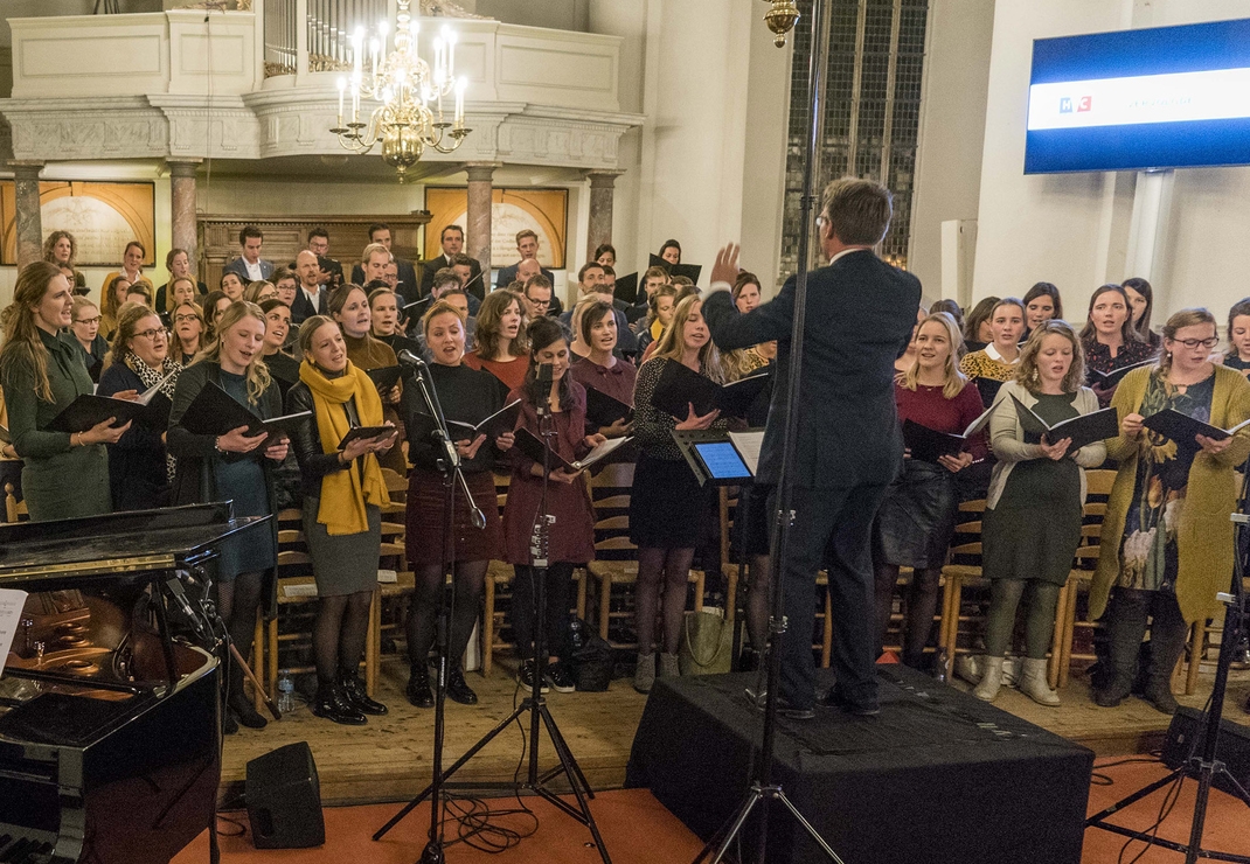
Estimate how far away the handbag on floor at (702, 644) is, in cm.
464.1
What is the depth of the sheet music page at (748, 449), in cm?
379.9
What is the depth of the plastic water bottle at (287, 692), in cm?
442.6
